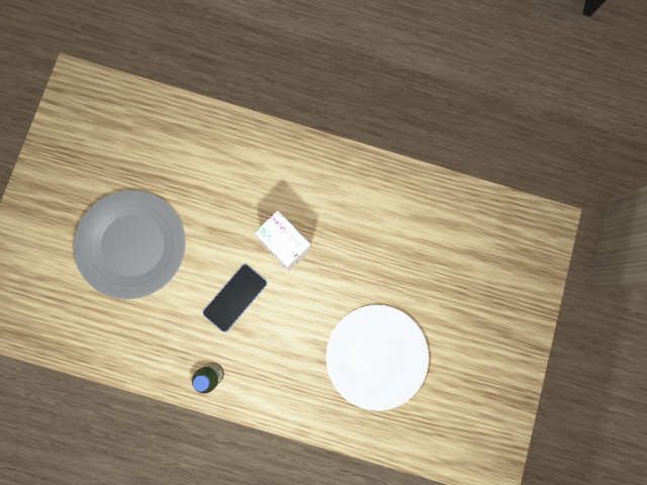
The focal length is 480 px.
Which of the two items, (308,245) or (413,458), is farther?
(413,458)

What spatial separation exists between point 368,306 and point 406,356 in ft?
0.467

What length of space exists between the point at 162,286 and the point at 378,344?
49.8cm

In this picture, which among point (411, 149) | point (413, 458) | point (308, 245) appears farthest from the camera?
point (411, 149)

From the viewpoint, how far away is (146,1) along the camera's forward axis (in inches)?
76.85

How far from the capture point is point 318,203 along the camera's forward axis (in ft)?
3.688

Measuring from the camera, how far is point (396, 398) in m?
1.061

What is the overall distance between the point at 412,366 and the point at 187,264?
55.7cm

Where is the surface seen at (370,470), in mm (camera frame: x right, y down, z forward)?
(173, 837, 1769)

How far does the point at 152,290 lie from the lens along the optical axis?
1.062 meters

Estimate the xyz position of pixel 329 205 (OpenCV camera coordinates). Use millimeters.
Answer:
(13, -86, 1125)

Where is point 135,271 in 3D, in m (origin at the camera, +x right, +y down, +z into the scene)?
(-0.420, 0.065, 1.079)

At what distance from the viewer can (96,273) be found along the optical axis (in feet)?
3.497

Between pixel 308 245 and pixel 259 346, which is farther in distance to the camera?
pixel 259 346

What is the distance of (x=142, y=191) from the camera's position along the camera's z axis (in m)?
1.087

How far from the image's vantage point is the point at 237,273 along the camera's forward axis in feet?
3.564

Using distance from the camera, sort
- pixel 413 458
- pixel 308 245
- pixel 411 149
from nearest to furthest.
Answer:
pixel 308 245
pixel 413 458
pixel 411 149

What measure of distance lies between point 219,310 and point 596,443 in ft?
5.219

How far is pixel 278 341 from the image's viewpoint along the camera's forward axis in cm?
108.0

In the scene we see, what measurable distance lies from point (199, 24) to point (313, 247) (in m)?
1.317

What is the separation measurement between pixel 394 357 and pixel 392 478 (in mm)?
920

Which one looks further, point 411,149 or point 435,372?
point 411,149

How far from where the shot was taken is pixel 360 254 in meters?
1.114
